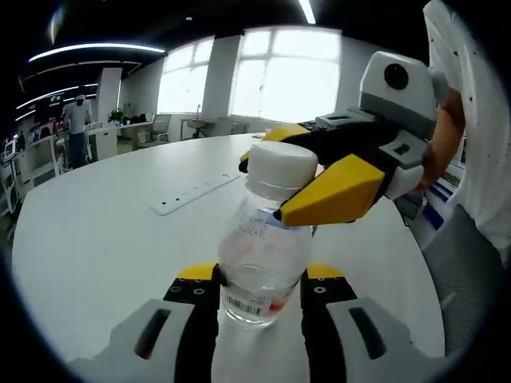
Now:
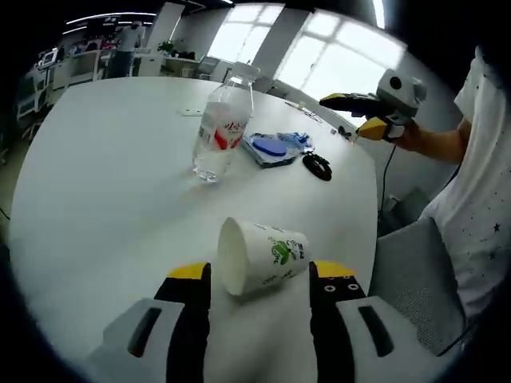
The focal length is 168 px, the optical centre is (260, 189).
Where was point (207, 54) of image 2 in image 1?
[157, 112]
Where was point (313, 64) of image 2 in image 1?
[261, 86]
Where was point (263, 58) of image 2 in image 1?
[212, 98]
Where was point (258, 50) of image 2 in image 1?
[204, 92]
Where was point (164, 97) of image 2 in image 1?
[128, 190]
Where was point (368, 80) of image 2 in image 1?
[319, 81]
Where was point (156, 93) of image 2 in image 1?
[116, 186]
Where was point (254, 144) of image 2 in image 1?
hidden
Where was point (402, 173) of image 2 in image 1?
hidden
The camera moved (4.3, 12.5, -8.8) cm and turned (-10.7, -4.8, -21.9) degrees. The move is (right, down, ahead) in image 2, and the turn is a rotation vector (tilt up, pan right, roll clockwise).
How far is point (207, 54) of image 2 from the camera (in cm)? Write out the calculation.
Match in image 1: (157, 112)
Lens distortion: too large to triangulate
Depth ≈ 327.6 cm
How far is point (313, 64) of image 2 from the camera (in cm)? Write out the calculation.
Match in image 1: (261, 86)
Lens distortion: too large to triangulate
Depth ≈ 208.6 cm
